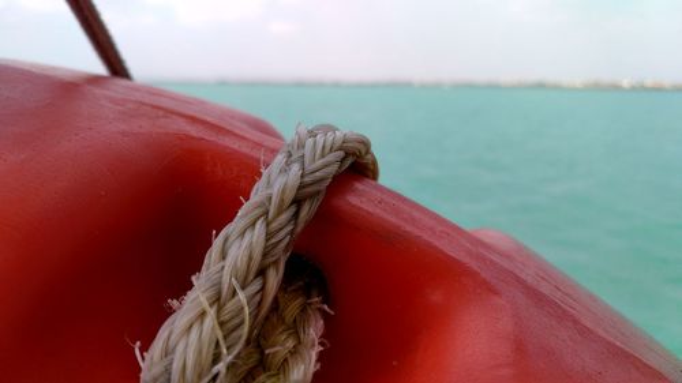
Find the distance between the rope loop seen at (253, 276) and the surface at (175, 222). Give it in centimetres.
5.5 centimetres.
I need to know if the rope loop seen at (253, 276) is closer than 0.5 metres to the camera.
Yes.
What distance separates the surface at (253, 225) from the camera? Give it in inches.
12.8 inches.
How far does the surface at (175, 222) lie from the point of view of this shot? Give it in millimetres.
360 millimetres.
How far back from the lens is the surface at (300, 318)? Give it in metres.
0.345 metres.
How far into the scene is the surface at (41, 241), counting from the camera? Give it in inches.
13.2 inches.
